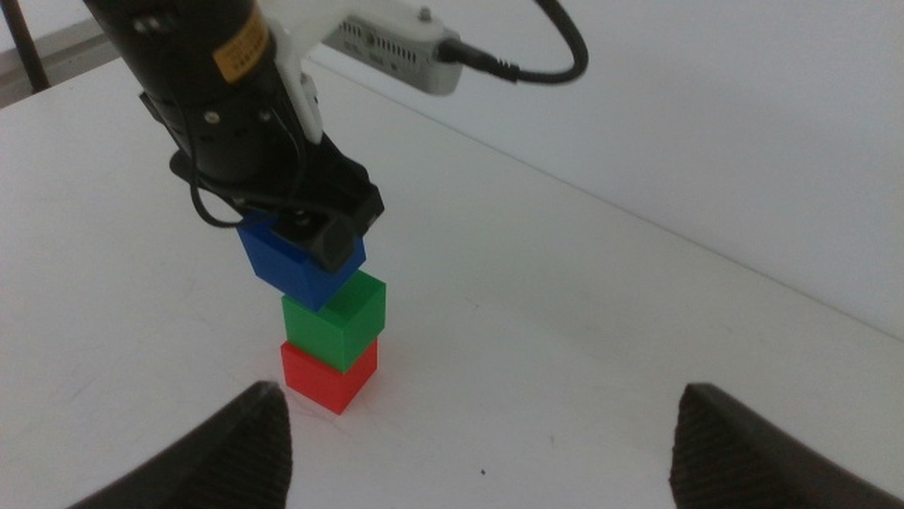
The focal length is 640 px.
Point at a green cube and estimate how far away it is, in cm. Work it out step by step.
Location: (334, 332)
Opposite edges: (289, 342), (385, 311)
Apparent span = √((385 - 289)² + (342 - 311)²) = 101 px
Actual span ≈ 7.3 cm
Depth = focal length × actual span / apparent span = 640 × 7.3 / 101 = 46.3 cm
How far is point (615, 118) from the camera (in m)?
0.647
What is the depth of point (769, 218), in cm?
61.7
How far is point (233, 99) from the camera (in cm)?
26.1
